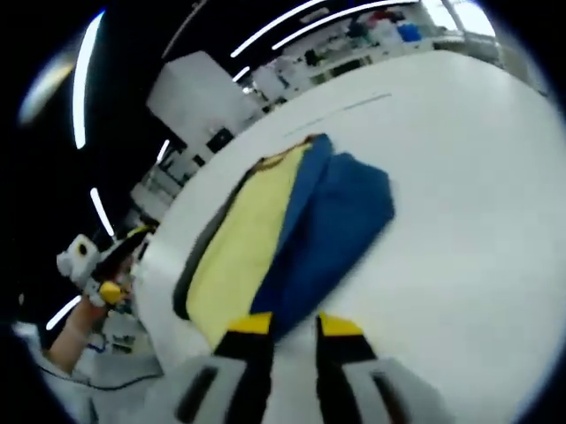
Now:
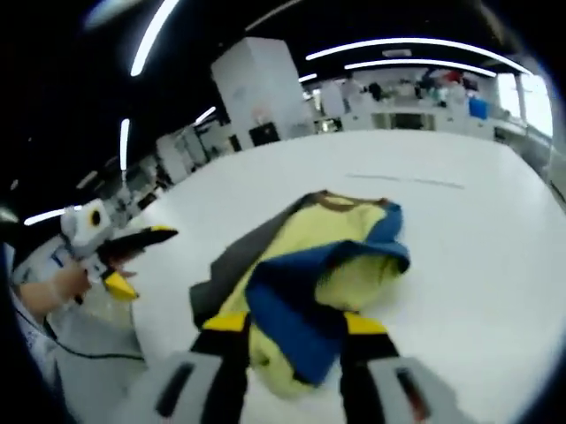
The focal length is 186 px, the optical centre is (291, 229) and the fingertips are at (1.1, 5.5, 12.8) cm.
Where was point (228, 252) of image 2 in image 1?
[195, 245]
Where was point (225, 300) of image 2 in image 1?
[188, 288]
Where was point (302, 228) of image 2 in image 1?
[249, 196]
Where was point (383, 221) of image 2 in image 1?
[309, 152]
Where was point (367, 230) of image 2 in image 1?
[296, 168]
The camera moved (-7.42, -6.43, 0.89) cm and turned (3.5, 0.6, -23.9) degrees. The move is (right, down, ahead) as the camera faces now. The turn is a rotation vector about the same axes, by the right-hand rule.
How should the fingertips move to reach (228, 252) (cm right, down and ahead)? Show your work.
Match in image 1: (195, 245)
Lens distortion: too large to triangulate
Depth ≈ 30.1 cm
Right of the camera ≈ -10.7 cm
Down from the camera ≈ 3.9 cm
From the fingertips = (right, down, depth) − fingertips = (-10.7, 3.9, 30.1) − (1.1, 5.5, 12.8) = (-11.8, -1.6, 17.3) cm
Between the fingers? no
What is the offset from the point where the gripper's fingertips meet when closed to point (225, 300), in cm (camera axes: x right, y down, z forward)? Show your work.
Match in image 1: (188, 288)
Lens distortion: too large to triangulate
Depth ≈ 21.1 cm
Right of the camera ≈ -8.4 cm
Down from the camera ≈ 9.0 cm
From the fingertips = (right, down, depth) − fingertips = (-8.4, 9.0, 21.1) − (1.1, 5.5, 12.8) = (-9.5, 3.5, 8.3) cm
Between the fingers? no
